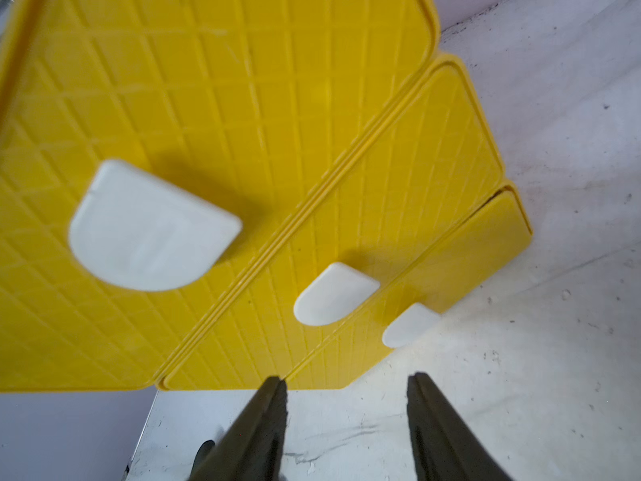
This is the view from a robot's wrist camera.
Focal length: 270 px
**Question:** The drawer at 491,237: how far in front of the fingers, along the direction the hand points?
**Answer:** Roughly 7.4 centimetres ahead of the tips.

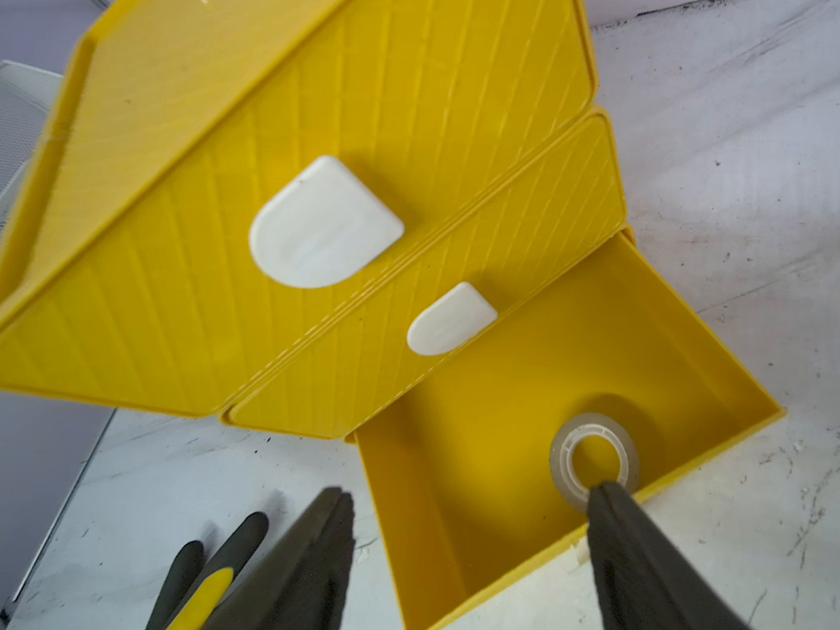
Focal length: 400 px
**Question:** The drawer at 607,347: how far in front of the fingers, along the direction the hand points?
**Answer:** Roughly 14.2 centimetres ahead of the tips.

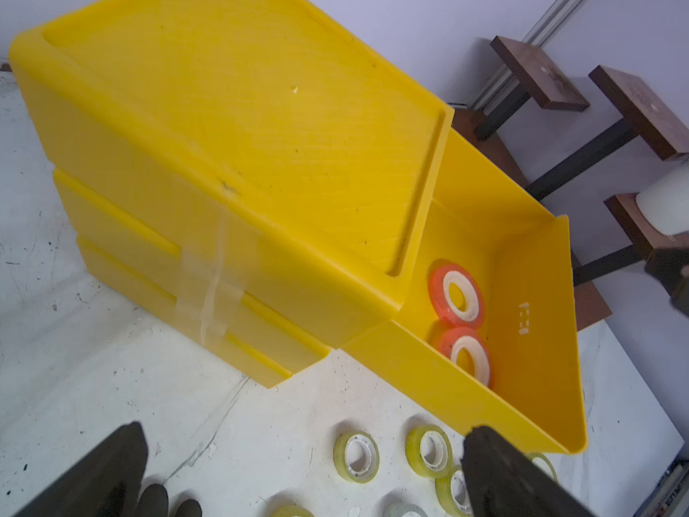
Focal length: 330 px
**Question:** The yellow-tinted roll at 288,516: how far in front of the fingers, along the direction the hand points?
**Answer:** Roughly 9.5 centimetres ahead of the tips.

